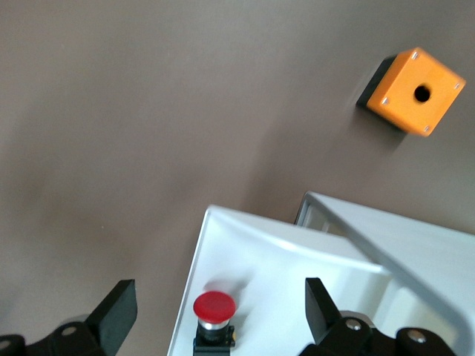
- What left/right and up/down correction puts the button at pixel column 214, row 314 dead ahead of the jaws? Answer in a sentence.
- The end effector points straight at the button at pixel column 214, row 314 after shifting 1.1 cm left and 7.0 cm down.
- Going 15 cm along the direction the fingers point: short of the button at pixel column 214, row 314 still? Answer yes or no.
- No
